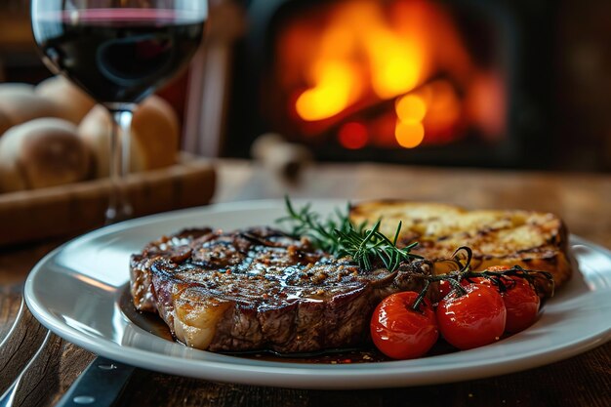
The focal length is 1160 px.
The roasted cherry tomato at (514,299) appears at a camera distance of 51.7 centimeters.
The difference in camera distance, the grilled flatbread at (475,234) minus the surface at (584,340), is 14.7 centimeters.
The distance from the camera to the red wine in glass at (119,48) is 66.2 centimeters.
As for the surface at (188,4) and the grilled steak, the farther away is the surface at (188,4).
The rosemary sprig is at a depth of 55.1 centimeters.
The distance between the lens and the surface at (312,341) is 49.3 centimeters.
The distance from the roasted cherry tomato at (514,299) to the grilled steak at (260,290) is 11.4 centimeters.
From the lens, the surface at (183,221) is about 67.1 centimeters away.
